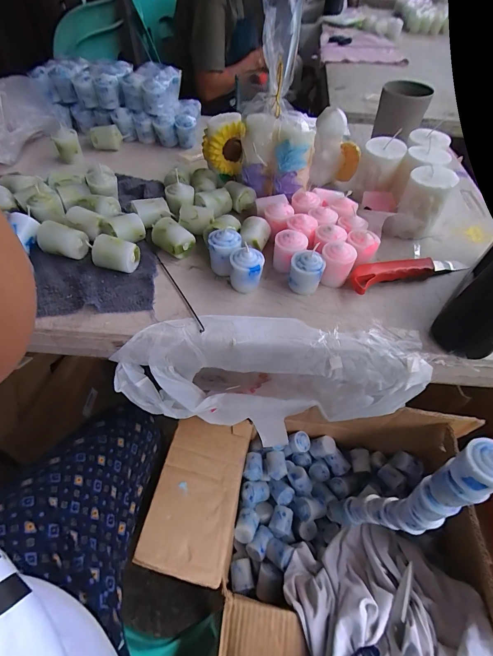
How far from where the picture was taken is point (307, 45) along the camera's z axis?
130.9 centimetres

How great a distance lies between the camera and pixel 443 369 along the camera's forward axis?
34.4cm

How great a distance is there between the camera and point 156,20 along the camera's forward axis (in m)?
1.107

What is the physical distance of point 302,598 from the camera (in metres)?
0.461

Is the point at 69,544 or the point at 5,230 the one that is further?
the point at 69,544

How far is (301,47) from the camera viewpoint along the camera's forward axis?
1292mm

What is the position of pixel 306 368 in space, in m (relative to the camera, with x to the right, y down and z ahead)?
(0.066, 0.045, 0.357)

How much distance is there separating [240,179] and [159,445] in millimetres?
450

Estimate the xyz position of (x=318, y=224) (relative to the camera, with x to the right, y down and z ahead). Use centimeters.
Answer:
(9.0, -12.9, 40.5)

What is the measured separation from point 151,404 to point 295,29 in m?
0.485

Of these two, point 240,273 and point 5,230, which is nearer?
point 5,230

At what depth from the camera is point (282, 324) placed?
0.348 meters

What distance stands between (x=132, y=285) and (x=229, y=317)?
0.122 m

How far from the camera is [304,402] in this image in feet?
1.404

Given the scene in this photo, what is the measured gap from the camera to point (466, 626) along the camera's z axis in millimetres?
406

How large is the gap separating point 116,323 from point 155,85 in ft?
1.434

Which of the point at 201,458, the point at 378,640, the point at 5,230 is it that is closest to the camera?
the point at 5,230

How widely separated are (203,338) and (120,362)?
0.106 m

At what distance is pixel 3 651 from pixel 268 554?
48.5cm

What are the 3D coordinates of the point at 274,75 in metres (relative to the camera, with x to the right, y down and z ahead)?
(0.035, -0.315, 0.406)

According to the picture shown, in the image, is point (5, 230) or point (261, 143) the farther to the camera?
point (261, 143)

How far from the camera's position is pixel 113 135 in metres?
0.565

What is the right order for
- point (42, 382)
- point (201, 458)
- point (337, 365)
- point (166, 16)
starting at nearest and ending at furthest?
1. point (337, 365)
2. point (201, 458)
3. point (42, 382)
4. point (166, 16)
